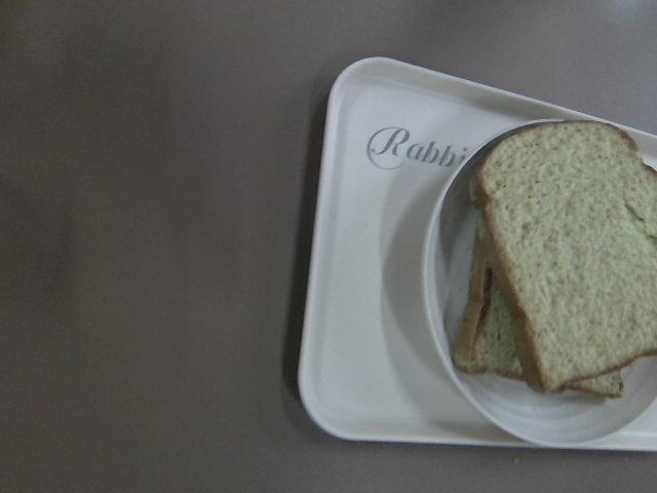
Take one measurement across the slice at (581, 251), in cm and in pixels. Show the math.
Physical size ≈ 14.5 cm
Edges: (550, 123), (610, 370)
Apparent size = sqrt((610 - 550)^2 + (370 - 123)^2) = 254 px
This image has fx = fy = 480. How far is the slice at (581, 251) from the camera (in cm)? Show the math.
Depth = focal length * physical size / apparent size = 480 * 14.5 / 254 = 27.4 cm
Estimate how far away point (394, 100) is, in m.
0.30
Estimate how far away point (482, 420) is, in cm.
29.8
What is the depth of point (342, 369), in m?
0.27
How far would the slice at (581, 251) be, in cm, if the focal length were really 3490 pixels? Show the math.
Depth = focal length * physical size / apparent size = 3490 * 14.5 / 254 = 199.2 cm
